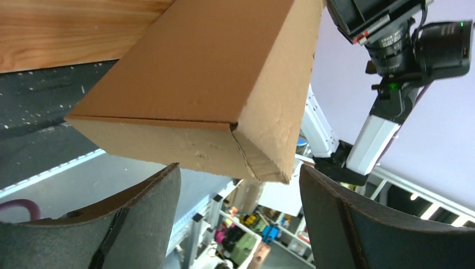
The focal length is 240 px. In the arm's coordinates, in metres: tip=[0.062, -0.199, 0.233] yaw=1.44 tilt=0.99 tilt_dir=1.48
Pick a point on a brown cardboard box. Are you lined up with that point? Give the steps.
Brown cardboard box: at (195, 103)
Spot straight below the gripper: (121, 99)
Offset right in the image ≈ 0.007 m
Offset up in the image ≈ 0.026 m
Image right, in the arm's axes = (cos(yaw), sin(yaw)) = (cos(1.44), sin(1.44)) = (0.130, 0.991)
Image up, in the arm's axes = (-sin(yaw), cos(yaw)) = (-0.991, 0.130)
Move = offset right · image right + offset up · image up = 0.007 · (0.130, 0.991) + 0.026 · (-0.991, 0.130) = (-0.025, 0.010) m
Goal = tip + move = (0.062, -0.199) + (-0.025, 0.010) = (0.037, -0.189) m
Length of the move = √((-0.025)² + 0.010²) = 0.027 m
Lined up (within 0.02 m)? 0.027 ≥ 0.02, so no
